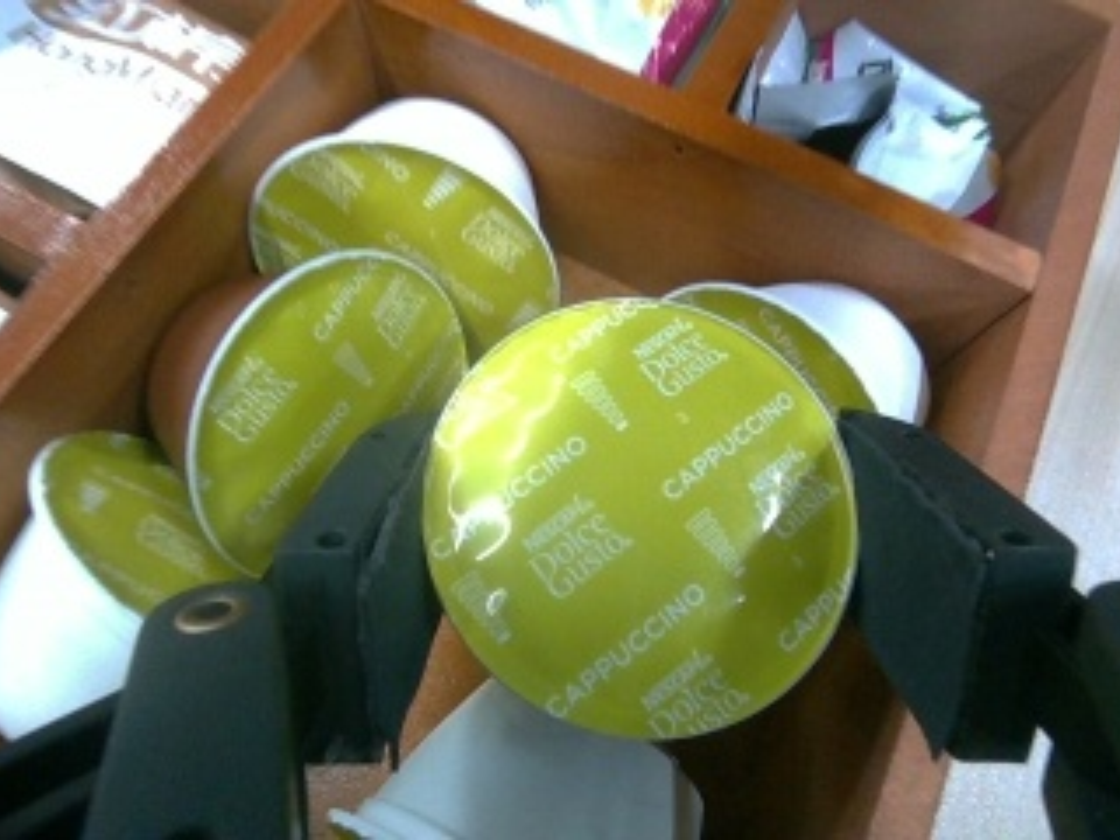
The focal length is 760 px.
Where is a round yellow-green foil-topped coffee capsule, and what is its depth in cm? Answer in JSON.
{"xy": [642, 505], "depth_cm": 8.1}
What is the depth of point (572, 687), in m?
0.08
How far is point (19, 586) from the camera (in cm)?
9.6
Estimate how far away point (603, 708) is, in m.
0.08
